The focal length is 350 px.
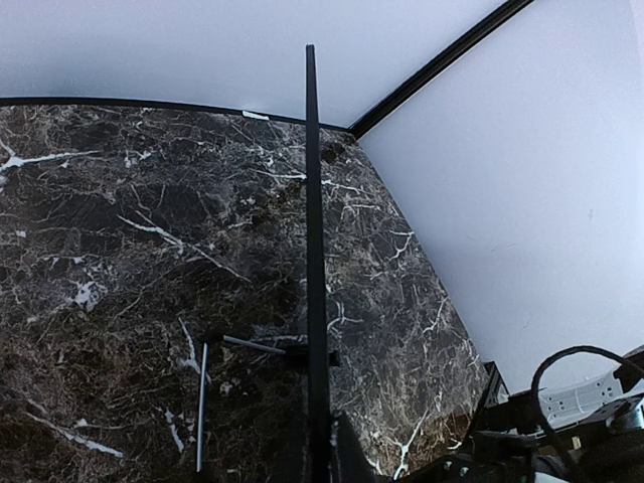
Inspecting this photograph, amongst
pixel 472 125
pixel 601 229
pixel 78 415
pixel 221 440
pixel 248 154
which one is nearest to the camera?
pixel 78 415

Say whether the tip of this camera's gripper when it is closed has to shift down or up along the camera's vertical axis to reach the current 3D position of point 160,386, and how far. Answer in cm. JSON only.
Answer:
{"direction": "down", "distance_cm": 7.4}

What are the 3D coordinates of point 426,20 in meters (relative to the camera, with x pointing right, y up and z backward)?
(0.230, 0.452, -0.577)

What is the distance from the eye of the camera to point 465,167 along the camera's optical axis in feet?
2.53

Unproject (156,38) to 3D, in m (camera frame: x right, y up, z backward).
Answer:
(-0.197, 0.257, -0.352)

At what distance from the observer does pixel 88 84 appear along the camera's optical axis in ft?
1.14

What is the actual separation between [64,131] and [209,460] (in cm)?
37.7

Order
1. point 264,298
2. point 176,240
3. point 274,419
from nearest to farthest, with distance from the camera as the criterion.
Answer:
point 274,419 < point 176,240 < point 264,298

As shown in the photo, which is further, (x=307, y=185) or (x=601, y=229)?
(x=601, y=229)

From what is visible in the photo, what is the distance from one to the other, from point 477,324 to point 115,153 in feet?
2.80

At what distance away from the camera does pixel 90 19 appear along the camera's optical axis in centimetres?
27.0

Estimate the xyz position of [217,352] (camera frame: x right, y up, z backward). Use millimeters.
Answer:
(-95, -110, -325)

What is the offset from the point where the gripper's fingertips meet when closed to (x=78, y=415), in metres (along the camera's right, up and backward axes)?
(-0.187, -0.082, -0.113)

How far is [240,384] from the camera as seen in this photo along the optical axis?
32.4 cm

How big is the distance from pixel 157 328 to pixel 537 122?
82.7 cm

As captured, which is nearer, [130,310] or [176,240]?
[130,310]

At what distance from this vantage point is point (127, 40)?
1.077ft

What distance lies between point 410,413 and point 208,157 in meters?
0.48

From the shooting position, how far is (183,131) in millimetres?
444

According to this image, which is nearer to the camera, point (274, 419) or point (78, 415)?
point (78, 415)

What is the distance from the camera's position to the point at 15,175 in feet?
0.81

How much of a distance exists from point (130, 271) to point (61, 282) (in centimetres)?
7.1

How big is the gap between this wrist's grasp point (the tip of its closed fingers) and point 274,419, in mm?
271

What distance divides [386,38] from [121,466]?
2.490ft

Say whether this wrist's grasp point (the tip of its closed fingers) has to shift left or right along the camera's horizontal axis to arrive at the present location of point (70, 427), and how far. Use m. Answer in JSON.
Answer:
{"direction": "left", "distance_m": 0.191}

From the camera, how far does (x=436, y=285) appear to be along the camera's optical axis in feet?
2.44

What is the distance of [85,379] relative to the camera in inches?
8.81
